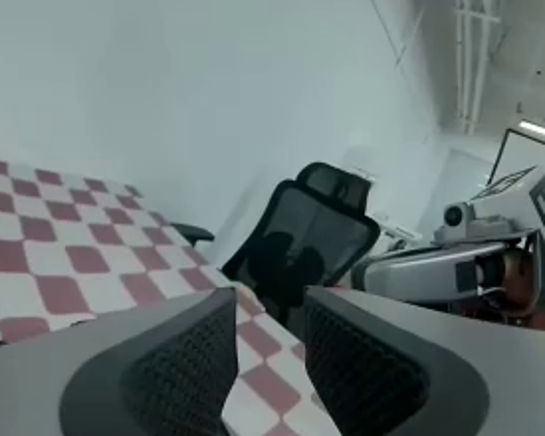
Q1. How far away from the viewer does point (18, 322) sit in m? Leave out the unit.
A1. 0.31

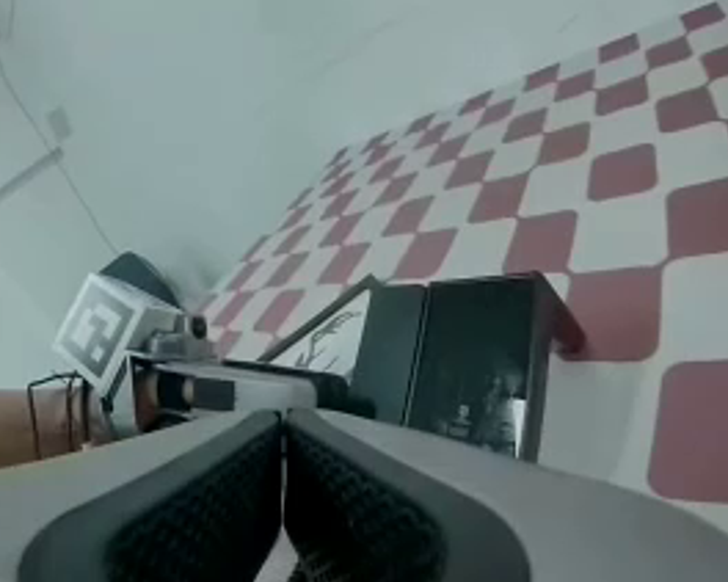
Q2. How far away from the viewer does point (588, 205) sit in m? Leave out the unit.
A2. 0.38

